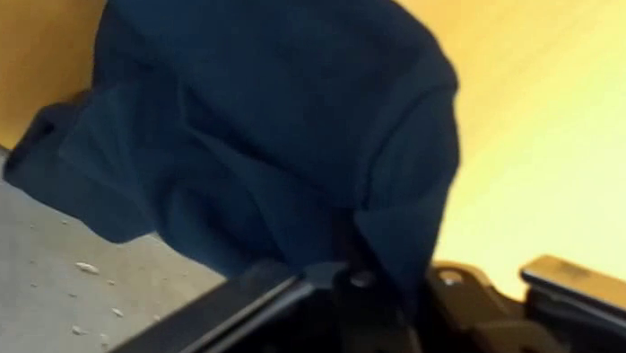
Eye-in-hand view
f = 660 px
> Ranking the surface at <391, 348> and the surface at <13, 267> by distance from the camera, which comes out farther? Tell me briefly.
The surface at <13, 267>, I'd say.
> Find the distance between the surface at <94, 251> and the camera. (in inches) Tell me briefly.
Roughly 16.4 in from the viewpoint.
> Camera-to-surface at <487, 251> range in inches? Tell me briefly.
The surface at <487, 251> sits about 24.2 in away.
